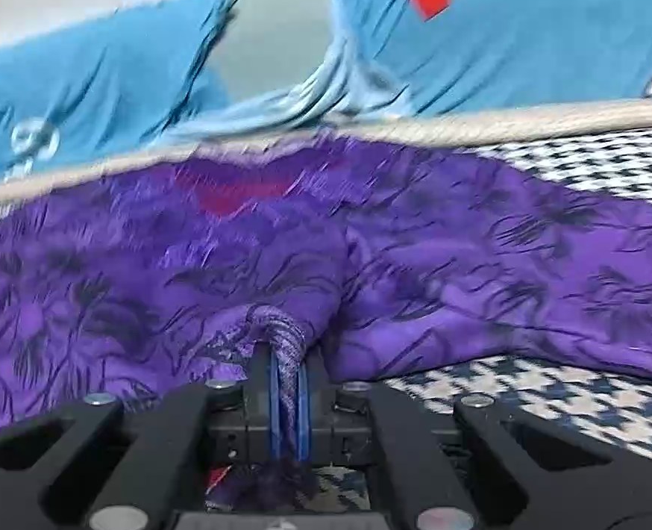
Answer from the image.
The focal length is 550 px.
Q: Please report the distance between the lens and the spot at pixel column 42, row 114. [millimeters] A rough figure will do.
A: 580
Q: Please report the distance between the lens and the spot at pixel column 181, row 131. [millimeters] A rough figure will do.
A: 550
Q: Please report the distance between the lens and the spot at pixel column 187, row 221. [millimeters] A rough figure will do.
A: 437
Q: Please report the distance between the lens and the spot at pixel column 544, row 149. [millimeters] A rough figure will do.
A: 462
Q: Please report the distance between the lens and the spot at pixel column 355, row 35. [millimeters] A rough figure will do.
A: 500
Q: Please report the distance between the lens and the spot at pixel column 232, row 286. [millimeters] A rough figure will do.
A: 376
